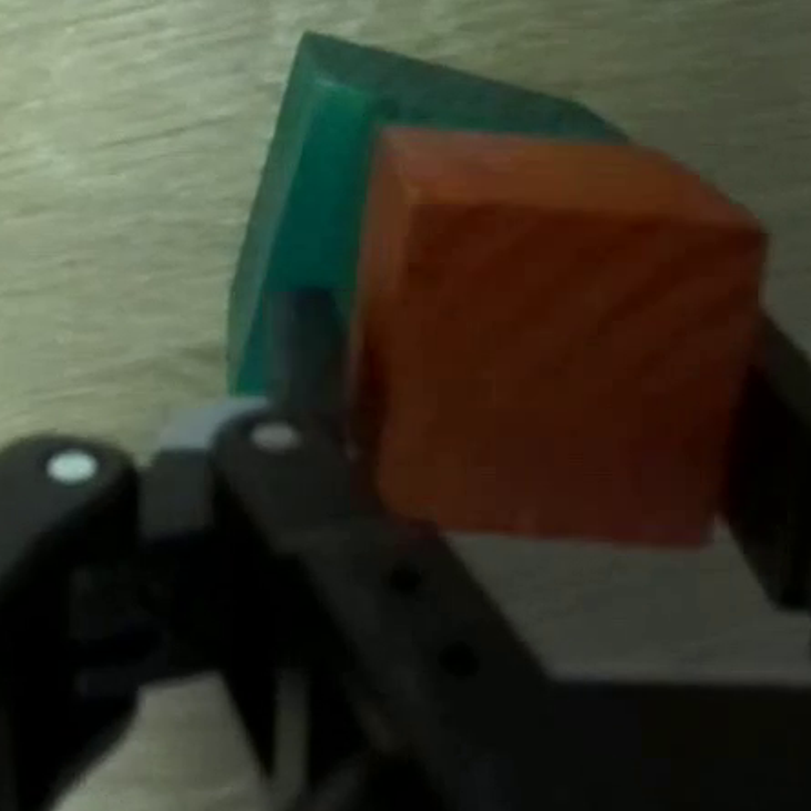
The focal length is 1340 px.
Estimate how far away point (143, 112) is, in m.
0.224
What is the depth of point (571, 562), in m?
0.246
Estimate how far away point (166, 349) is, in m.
0.235
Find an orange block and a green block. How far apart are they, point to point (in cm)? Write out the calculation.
Orange block: at (562, 263), depth ≈ 13.9 cm
Green block: at (358, 90), depth ≈ 17.5 cm
Offset across the image ≈ 2.9 cm
Depth offset = 17.5 - 13.9 = 3.6 cm
Total distance = √(offset across the image² + depth offset²) = √(2.9² + 3.6²) = 4.6 cm
